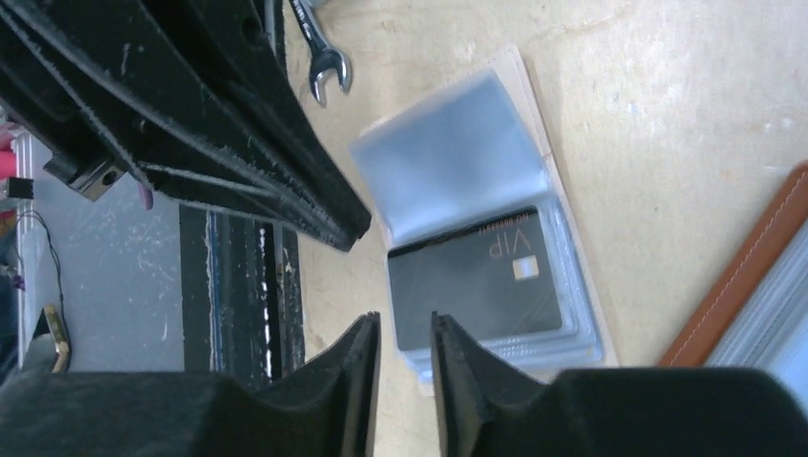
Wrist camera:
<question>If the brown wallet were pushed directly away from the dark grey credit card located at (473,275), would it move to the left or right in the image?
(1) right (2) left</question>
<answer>(1) right</answer>
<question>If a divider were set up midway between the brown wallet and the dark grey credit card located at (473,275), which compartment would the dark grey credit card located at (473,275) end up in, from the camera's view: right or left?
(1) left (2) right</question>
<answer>(1) left</answer>
